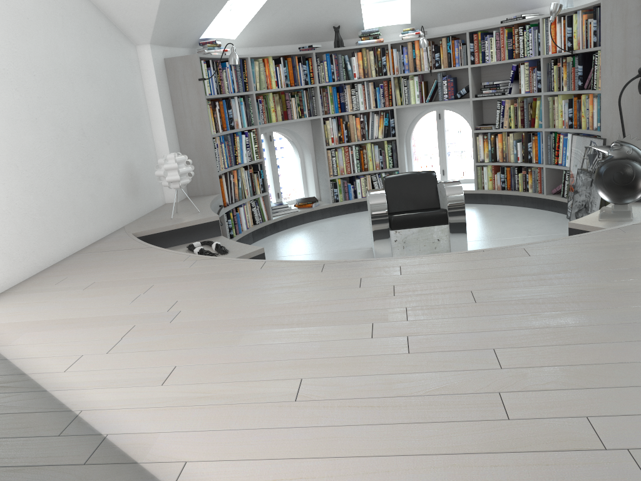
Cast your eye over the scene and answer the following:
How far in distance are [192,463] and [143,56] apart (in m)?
4.44

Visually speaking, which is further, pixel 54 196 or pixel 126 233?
pixel 126 233

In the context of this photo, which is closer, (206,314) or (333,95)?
(206,314)

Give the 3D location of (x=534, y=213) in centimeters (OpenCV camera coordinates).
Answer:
(234, -11, 607)

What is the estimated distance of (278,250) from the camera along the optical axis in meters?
5.84

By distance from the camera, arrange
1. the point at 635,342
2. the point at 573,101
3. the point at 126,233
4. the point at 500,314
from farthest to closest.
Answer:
the point at 573,101 > the point at 126,233 > the point at 500,314 > the point at 635,342

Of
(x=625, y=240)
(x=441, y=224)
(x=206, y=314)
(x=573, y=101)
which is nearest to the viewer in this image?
(x=206, y=314)

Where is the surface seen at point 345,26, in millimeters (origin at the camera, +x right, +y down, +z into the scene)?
(303, -2418, 6807)

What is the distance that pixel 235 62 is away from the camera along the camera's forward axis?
208 inches

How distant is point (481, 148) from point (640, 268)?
14.7 ft

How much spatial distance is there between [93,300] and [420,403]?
1876 mm

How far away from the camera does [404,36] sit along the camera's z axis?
6745 millimetres

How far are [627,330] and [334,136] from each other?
5.38 metres

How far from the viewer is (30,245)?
3383 millimetres

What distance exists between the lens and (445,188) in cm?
484

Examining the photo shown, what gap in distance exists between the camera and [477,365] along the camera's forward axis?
5.63 feet

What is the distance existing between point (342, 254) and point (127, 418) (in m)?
3.87

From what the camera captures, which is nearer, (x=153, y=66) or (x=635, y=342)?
(x=635, y=342)

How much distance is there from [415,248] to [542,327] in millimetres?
2995

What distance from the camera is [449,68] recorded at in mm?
6598

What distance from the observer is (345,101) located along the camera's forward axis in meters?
6.95

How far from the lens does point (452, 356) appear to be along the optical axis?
1.79m

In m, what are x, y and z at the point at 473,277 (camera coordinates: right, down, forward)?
(0.68, 0.24, 2.45)
